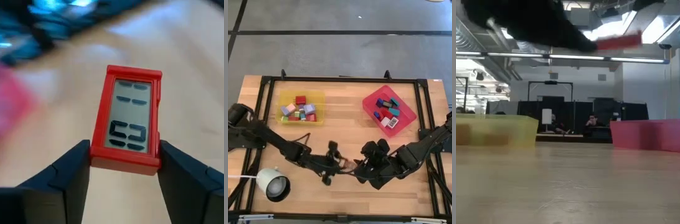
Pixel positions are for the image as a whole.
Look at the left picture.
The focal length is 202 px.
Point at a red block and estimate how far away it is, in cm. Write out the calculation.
Pixel: (129, 118)
Edges: (97, 115), (157, 123)
Size in pixels = sqrt((157 - 97)^2 + (123 - 115)^2) = 61 px
Actual size ≈ 3.3 cm
Distance = focal length * actual size / size in pixels = 202 * 3.3 / 61 = 10.9 cm
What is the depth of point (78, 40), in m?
0.437
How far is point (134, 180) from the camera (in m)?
0.214
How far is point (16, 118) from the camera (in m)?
0.354
